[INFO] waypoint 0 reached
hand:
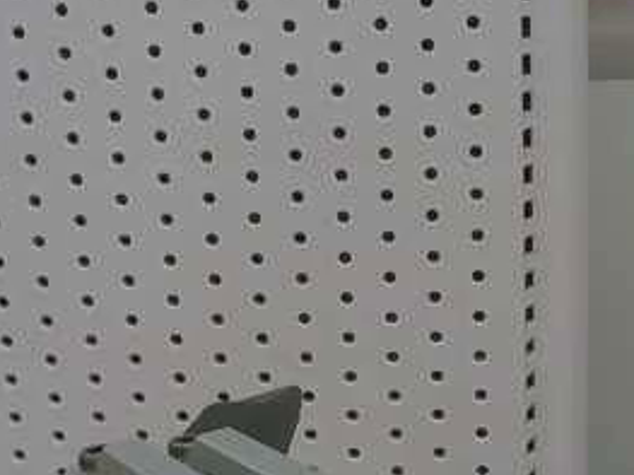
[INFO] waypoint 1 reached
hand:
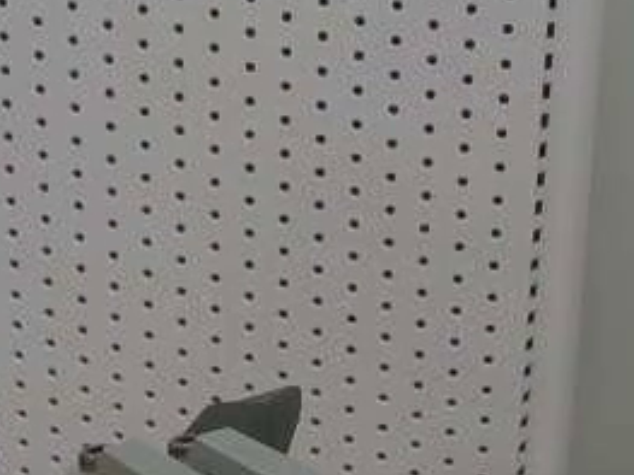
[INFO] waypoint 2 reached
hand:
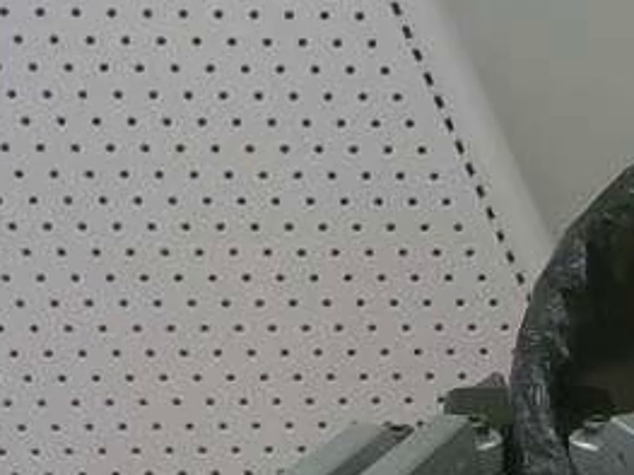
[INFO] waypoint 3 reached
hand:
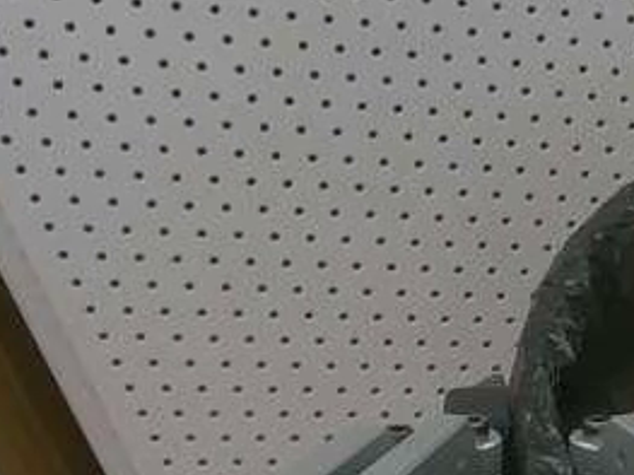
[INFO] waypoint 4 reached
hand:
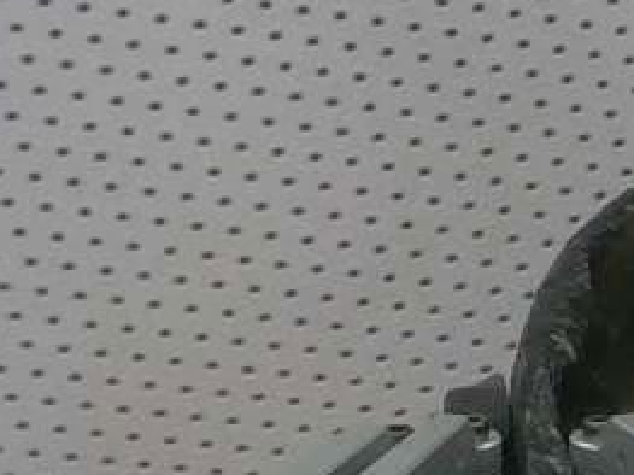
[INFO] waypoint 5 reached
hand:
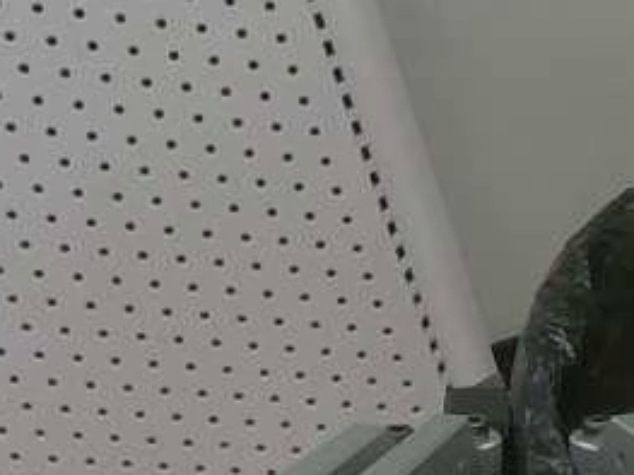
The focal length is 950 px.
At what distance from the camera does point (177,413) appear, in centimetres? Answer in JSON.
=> {"result_cm": 53.8}
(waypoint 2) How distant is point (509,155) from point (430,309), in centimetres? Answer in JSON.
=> {"result_cm": 10.3}
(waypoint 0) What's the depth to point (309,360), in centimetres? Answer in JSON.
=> {"result_cm": 40.1}
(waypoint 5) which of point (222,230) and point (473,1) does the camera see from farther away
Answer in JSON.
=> {"result": "point (473,1)"}
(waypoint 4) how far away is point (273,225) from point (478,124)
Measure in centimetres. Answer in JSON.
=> {"result_cm": 12.2}
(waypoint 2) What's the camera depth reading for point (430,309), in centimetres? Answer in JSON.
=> {"result_cm": 56.3}
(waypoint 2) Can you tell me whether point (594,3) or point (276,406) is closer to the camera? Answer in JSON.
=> {"result": "point (276,406)"}
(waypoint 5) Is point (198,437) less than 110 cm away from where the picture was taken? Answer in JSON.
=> {"result": true}
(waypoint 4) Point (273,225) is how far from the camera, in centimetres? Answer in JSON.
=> {"result_cm": 52.0}
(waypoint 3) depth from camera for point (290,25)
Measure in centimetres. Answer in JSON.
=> {"result_cm": 50.0}
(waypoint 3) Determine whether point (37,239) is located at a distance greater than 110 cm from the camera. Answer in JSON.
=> {"result": false}
